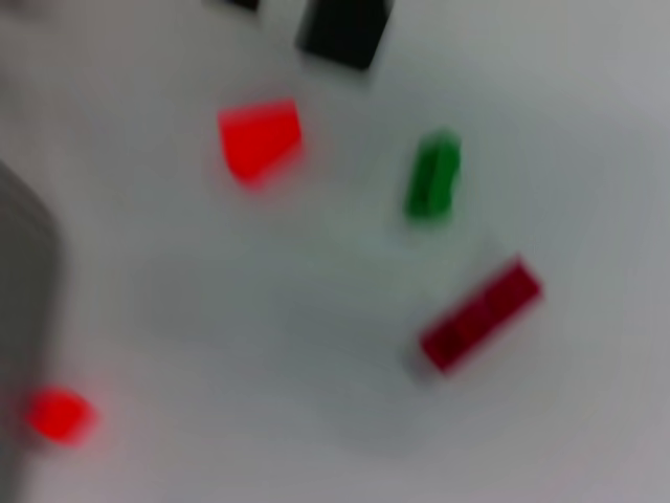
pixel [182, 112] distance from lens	0.266m
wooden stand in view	No
